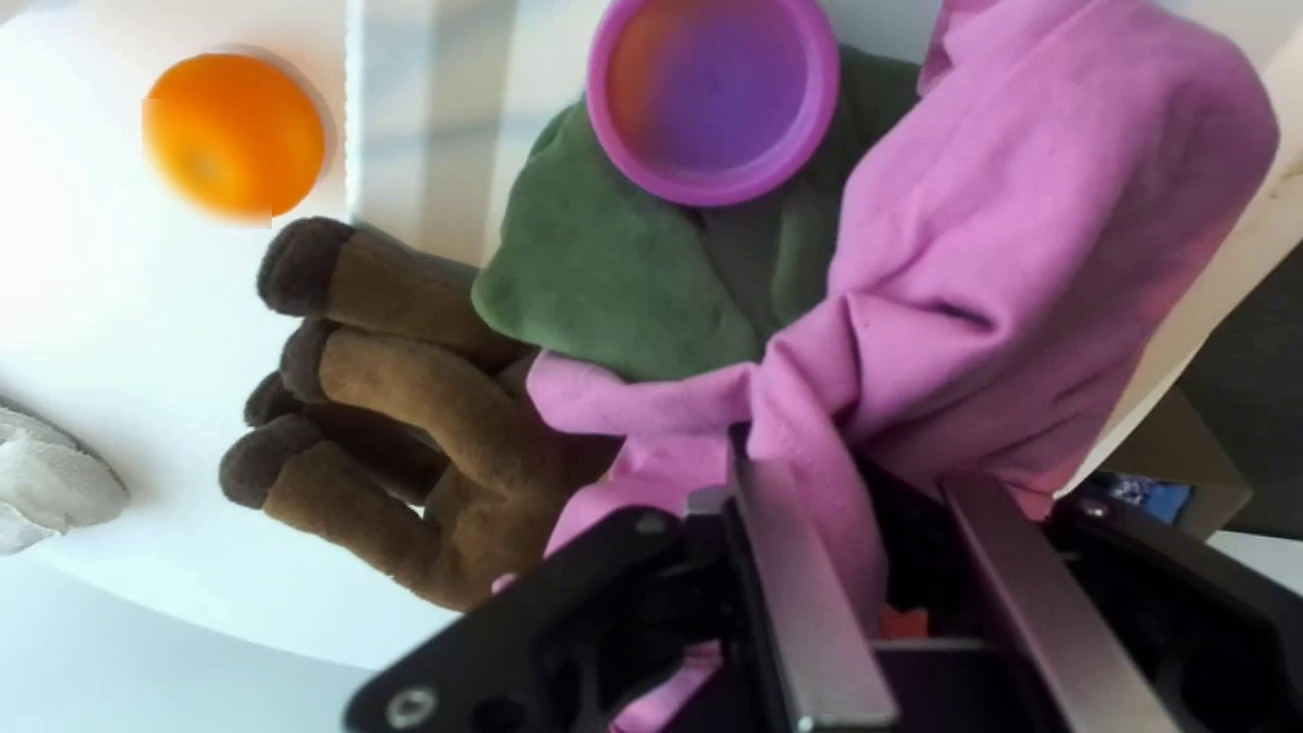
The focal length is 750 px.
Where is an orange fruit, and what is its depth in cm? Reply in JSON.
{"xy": [232, 123], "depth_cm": 33.9}
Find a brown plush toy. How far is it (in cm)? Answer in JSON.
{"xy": [391, 373], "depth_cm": 22.8}
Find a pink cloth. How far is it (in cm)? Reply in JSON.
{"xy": [1052, 191], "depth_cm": 11.5}
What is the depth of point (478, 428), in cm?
22.6
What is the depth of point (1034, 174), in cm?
11.7
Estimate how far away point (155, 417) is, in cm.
53.4
